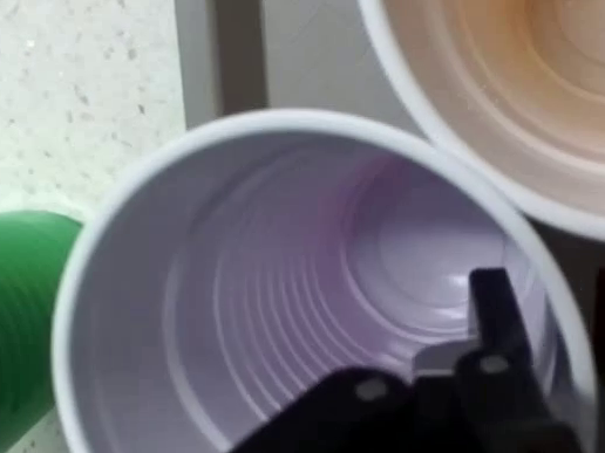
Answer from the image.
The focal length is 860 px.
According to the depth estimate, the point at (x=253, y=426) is 19 centimetres from the camera.
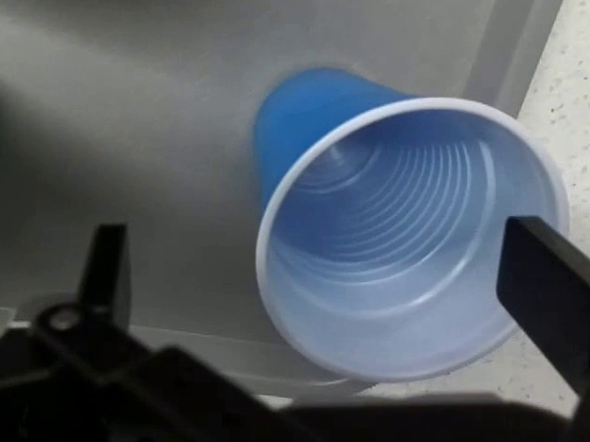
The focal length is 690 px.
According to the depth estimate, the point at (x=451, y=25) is 30 centimetres from the camera.
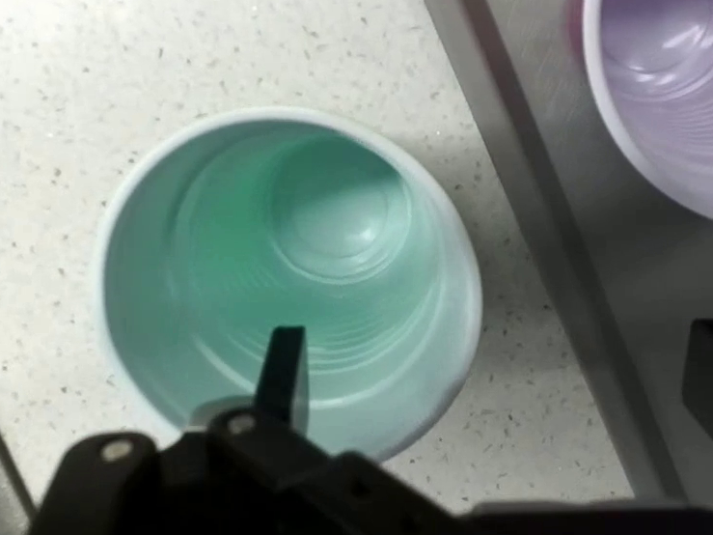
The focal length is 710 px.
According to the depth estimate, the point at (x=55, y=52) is 27 centimetres from the camera.
